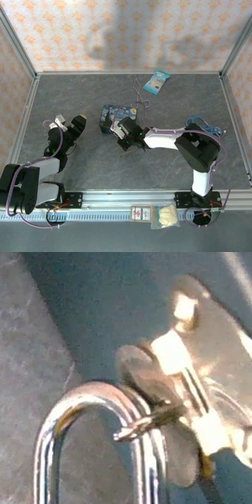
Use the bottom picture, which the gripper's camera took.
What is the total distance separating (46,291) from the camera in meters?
0.111

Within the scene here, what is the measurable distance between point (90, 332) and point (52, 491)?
3.3cm

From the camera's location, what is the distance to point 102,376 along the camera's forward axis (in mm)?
99

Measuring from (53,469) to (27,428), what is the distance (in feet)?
0.095

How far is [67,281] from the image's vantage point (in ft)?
0.313

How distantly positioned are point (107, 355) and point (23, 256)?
0.043m

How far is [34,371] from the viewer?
11.2cm

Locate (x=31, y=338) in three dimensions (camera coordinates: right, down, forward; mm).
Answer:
(-23, -10, 115)

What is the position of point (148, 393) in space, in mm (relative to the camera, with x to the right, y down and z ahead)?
(3, 2, 73)

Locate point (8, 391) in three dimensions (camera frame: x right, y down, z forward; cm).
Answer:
(-2.8, 0.3, 10.9)

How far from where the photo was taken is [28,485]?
0.342 feet

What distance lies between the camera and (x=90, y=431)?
0.111m

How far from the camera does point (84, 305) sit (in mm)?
92

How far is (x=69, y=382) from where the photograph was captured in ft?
0.373

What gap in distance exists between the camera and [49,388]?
112mm
